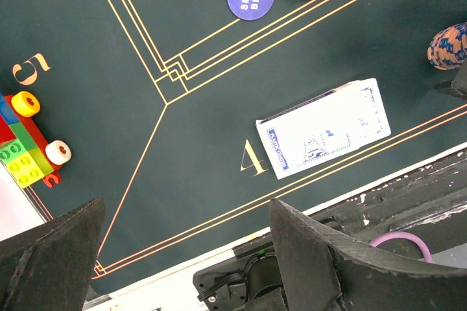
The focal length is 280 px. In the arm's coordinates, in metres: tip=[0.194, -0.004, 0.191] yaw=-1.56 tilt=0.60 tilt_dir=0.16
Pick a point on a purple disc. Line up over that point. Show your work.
Purple disc: at (249, 13)
Spot straight below the gripper: (209, 140)
Error right in the image ≈ 0.039 m
Error up in the image ≈ 0.134 m
Image right, in the arm's axes = (cos(yaw), sin(yaw)) = (cos(-1.56), sin(-1.56)) = (0.011, -1.000)
Image up, in the arm's axes = (-sin(yaw), cos(yaw)) = (1.000, 0.011)
Move = error right · image right + error up · image up = 0.039 · (0.011, -1.000) + 0.134 · (1.000, 0.011) = (0.134, -0.038) m
New position = tip + move = (0.194, -0.004) + (0.134, -0.038) = (0.328, -0.042) m
Distance to move = √(0.134² + (-0.038)²) = 0.139 m
Already lined up (within 0.02 m)? 0.139 ≥ 0.02, so no
